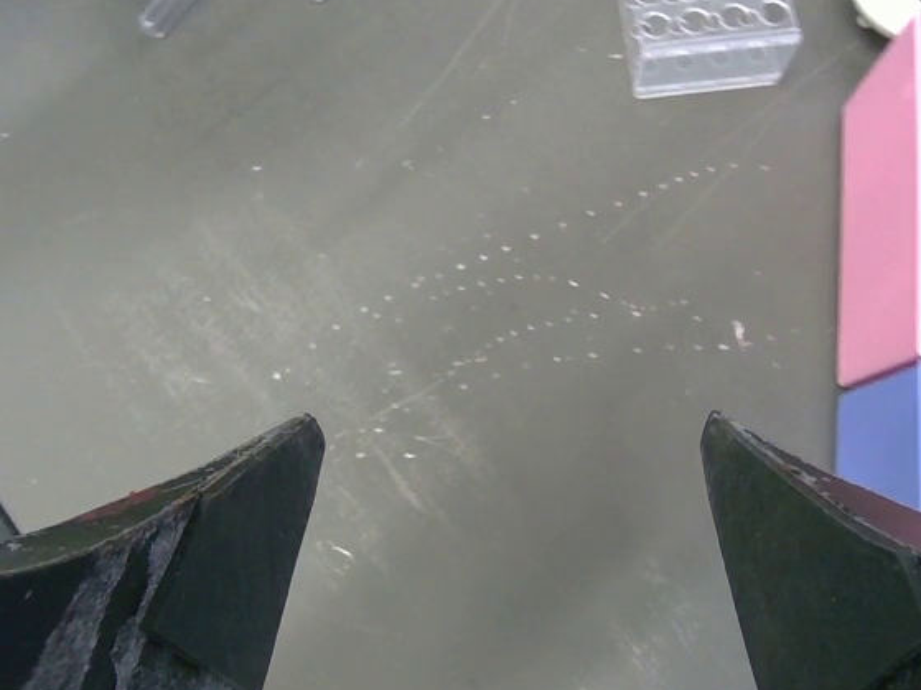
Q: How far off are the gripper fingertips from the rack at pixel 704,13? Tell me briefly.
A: About 10.1 in straight-line.
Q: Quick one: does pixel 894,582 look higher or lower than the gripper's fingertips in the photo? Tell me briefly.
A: In the photo, pixel 894,582 appears lower than the gripper's fingertips.
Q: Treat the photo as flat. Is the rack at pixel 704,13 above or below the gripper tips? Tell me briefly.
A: In the photo, the rack at pixel 704,13 is above the gripper tips.
